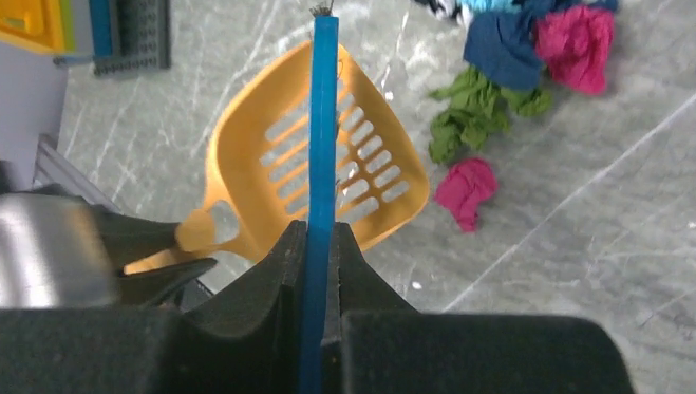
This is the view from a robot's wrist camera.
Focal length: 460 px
At what distance from the camera does the spot at column 342, row 385 appear in centimeters? Approx. 3.2 cm.
Point to a stray pink wad. column 466, row 191
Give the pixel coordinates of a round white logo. Not in this picture.
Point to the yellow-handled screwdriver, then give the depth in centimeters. Not in the image.
Give the pixel coordinates of a thin blue brush. column 323, row 112
